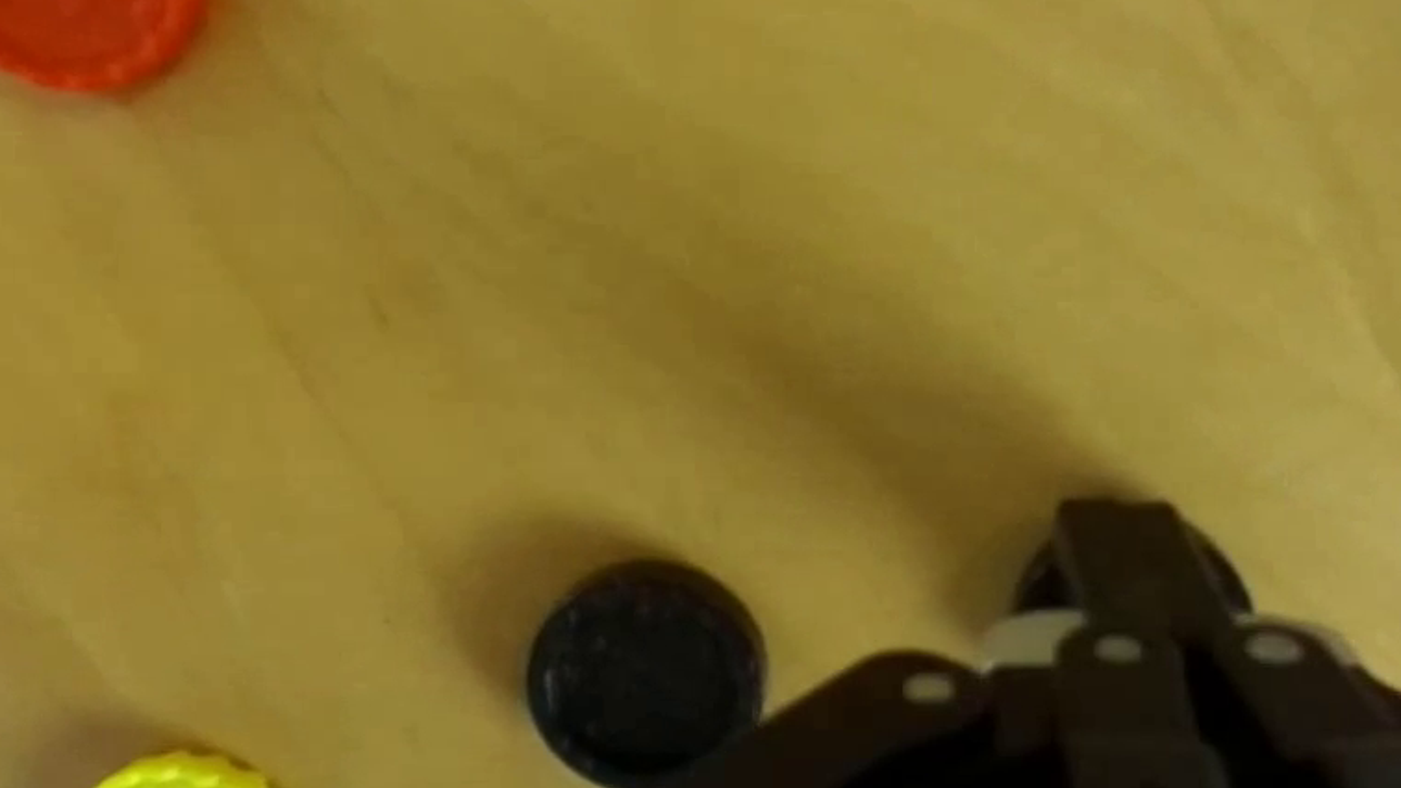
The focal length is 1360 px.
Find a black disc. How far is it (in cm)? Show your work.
Position in the image: (645, 660)
Edges: (540, 732), (742, 608)
Size in pixels = sqrt((742 - 540)**2 + (732 - 608)**2) = 237 px
Actual size ~ 3.2 cm
Distance = focal length * actual size / size in pixels = 1360 * 3.2 / 237 = 18.4 cm
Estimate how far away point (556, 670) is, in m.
0.177
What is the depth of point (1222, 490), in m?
0.174
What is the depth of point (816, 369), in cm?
17.1
